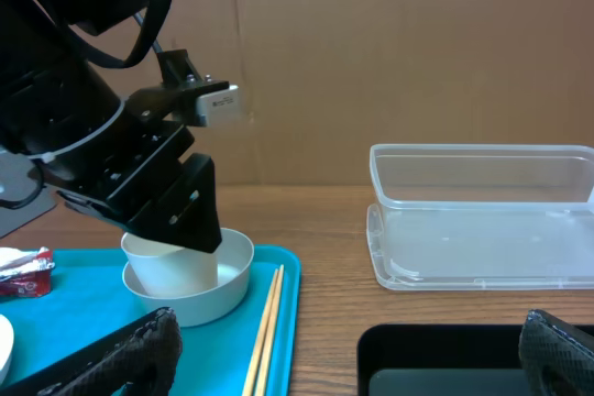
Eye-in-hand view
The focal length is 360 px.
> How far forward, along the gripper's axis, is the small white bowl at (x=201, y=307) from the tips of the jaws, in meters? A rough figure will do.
Approximately 0.18 m.
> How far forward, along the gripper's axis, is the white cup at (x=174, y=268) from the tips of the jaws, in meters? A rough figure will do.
Approximately 0.18 m.
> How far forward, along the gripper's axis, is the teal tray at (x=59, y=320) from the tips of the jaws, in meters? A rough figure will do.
Approximately 0.19 m.
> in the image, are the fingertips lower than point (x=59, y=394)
No.
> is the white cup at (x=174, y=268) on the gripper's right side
No.
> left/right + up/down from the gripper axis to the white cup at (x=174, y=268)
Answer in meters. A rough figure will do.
It's 0.15 m left and 0.11 m down in the gripper's frame.
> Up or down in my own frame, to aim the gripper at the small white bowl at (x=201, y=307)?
Shift down.
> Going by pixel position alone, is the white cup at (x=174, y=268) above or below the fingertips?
The white cup at (x=174, y=268) appears above the fingertips in the 2D image.
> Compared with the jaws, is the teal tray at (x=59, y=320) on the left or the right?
Left, no doubt.
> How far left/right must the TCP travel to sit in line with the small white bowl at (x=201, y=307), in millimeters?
Looks like 134 mm left.
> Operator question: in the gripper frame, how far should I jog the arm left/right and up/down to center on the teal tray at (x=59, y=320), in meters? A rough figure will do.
To center the teal tray at (x=59, y=320) on the tool axis, the gripper moves 0.28 m left and 0.18 m down.
